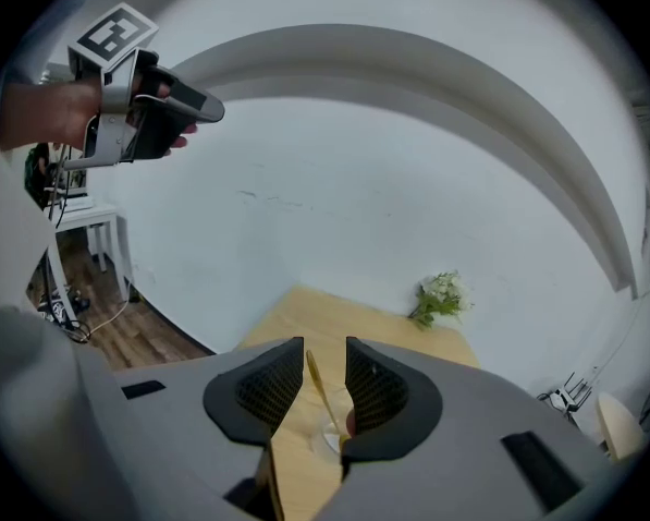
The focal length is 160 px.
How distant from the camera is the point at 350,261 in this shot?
0.50 m

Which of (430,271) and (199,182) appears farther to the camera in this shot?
(199,182)

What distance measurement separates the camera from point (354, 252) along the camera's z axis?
0.49 meters

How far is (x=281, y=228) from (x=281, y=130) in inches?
12.51

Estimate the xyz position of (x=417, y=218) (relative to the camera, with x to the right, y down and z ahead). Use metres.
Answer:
(0.265, -0.119, 0.430)

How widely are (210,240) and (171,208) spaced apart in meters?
0.32

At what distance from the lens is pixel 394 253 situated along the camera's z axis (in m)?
0.47

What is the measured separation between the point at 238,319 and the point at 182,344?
693 millimetres

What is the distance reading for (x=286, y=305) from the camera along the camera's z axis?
1.391 ft

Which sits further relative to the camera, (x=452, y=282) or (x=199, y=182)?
(x=199, y=182)

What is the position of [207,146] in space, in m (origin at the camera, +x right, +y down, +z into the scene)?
(-0.455, -0.445, 0.475)

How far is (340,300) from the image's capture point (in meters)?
0.52

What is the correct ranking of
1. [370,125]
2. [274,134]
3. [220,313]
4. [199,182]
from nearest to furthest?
1. [370,125]
2. [274,134]
3. [199,182]
4. [220,313]

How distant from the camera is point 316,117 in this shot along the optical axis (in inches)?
15.65

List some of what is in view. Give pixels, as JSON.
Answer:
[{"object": "cup", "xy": [330, 438]}, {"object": "thin light spoon", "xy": [317, 379]}]

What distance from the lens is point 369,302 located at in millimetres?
524

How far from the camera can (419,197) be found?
0.41m

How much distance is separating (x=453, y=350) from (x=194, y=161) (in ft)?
3.82
